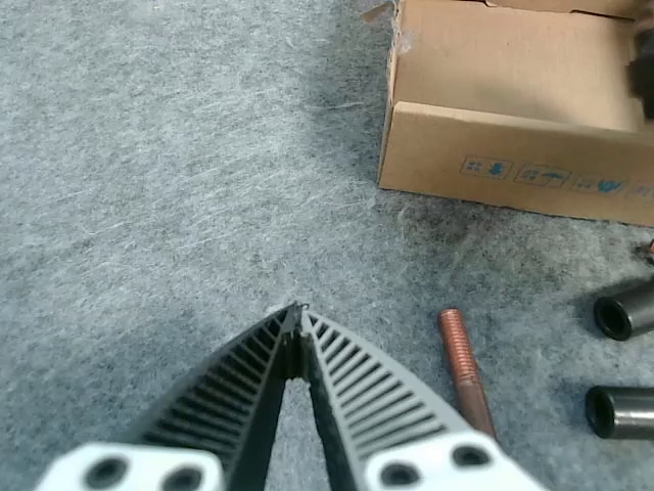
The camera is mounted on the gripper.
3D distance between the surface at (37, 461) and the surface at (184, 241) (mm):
95
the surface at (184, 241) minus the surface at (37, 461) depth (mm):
42
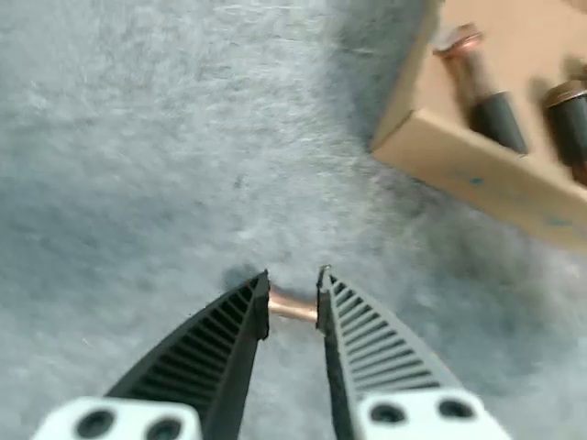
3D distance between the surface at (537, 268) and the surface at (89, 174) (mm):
223
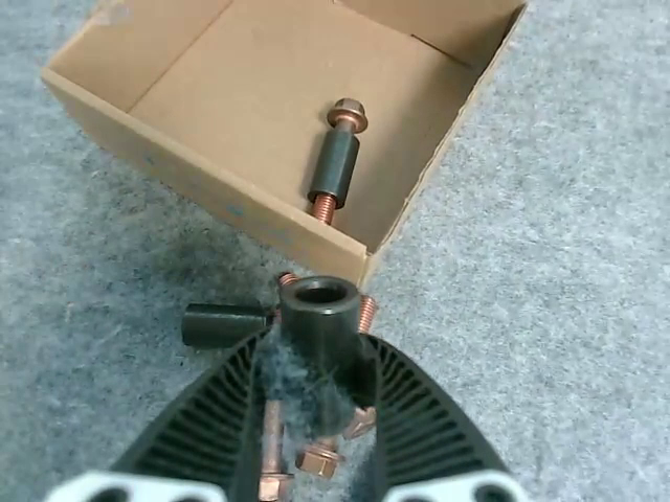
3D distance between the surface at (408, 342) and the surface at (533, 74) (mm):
167
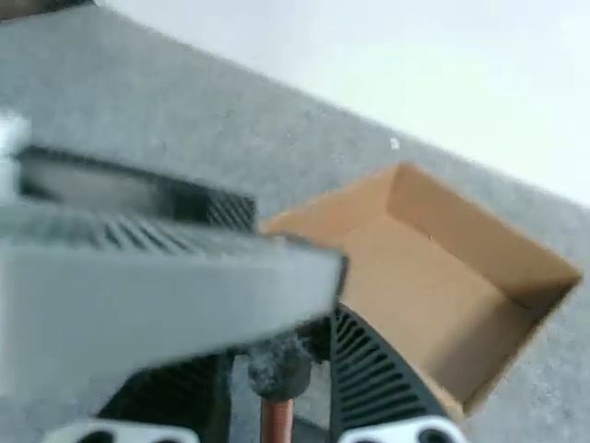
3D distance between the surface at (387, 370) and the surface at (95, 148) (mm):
379
